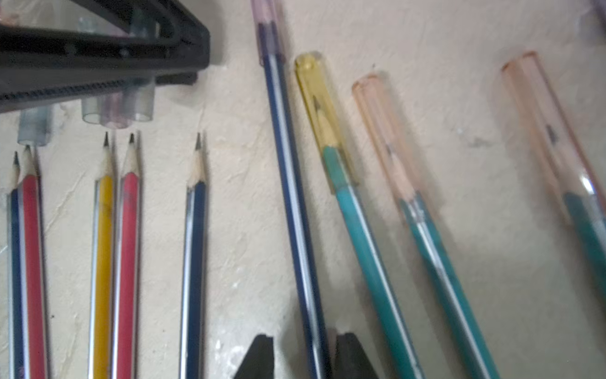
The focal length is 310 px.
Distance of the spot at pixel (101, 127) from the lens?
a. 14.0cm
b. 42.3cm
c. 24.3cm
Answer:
a. 14.0cm
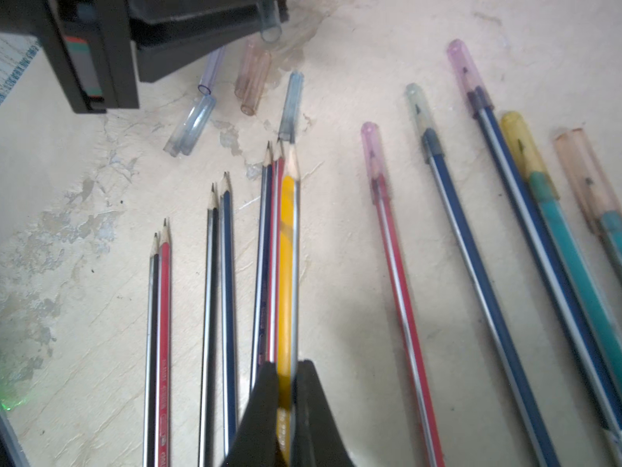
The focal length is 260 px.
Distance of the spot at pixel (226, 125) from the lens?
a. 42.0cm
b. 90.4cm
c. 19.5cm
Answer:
c. 19.5cm
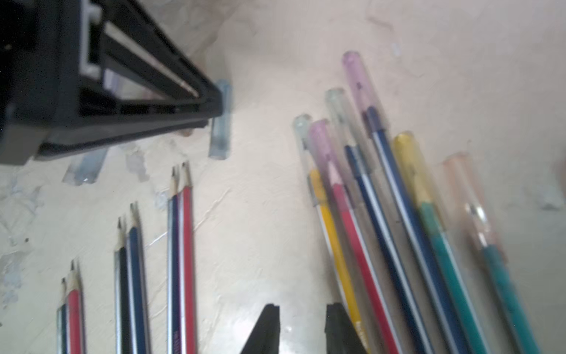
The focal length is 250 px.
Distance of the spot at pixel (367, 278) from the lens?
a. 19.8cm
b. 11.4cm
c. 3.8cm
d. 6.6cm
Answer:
b. 11.4cm
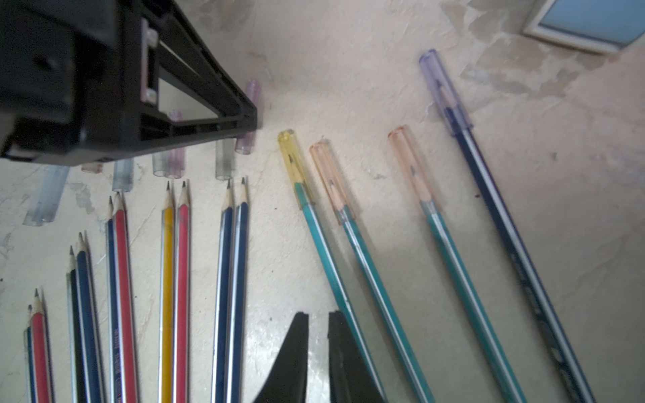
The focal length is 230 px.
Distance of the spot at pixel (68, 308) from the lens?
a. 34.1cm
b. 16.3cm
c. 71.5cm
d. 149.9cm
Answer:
b. 16.3cm
